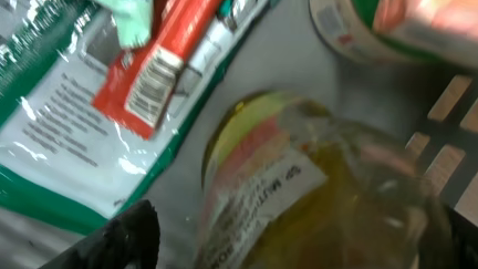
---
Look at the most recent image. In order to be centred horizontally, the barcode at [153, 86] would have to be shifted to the right.
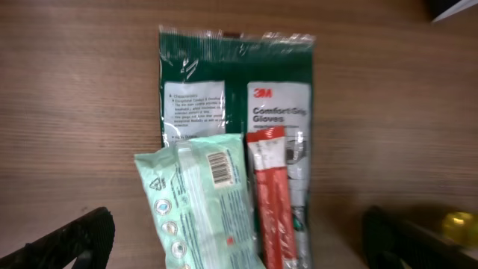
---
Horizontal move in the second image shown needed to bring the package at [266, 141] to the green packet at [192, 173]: left.
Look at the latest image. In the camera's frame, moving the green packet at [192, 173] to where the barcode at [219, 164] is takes 20 mm right, 6 mm up and 5 mm forward.
